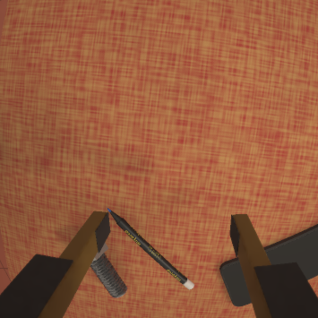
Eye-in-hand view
In its own camera frame, must the tool tip rise or drop to point straight at the bolt? Answer: Needs to go down.
How far forward must the end effector still travel before its fingertips draw level with the phone? No need to be exact. Answer: 7 cm along the approach axis.
In the eye-in-hand camera, how far vertically is the phone from the gripper's approach line? No need to be exact. Answer: Shift 7 cm down to line up.
From the wrist camera view, how far is the pen from the fingertips? No need to be exact. Answer: 10 cm, roughly.
How far in the gripper's pointing direction does the bolt lie beyond the fingertips? No need to be exact. Answer: About 5 cm.
Which way must you shift to be aligned with the phone: left or right? Answer: For the phone, it's right.
Which way should the end effector shift to line up with the bolt, left or right? Answer: Left.
